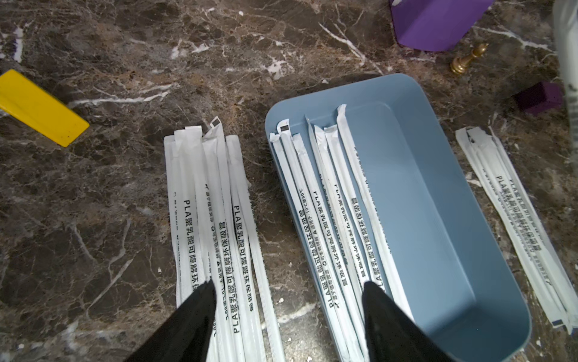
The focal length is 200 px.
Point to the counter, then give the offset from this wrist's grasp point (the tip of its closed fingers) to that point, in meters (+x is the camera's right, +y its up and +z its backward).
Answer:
(93, 219), offset (-0.173, 0.013, -0.088)

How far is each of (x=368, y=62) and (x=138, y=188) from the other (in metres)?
0.311

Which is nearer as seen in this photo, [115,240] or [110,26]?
[115,240]

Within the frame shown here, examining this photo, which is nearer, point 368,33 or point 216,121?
point 216,121

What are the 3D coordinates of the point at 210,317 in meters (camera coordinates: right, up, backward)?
(-0.033, -0.059, -0.090)

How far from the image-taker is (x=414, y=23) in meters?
0.267

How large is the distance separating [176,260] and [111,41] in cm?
23.4

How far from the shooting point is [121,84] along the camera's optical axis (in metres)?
0.215

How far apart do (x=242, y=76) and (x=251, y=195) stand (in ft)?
0.438

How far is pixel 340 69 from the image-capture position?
0.267m

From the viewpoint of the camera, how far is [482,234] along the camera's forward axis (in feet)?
0.670

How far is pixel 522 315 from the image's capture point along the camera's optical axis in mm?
189

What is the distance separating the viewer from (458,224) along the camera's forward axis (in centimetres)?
22.2

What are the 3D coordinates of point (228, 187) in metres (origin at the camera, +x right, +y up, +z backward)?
(-0.054, -0.011, -0.200)

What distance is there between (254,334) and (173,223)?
119 millimetres

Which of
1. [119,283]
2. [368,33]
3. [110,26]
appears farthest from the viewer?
[368,33]

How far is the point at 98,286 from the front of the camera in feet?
0.567

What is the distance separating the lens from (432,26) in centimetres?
26.7
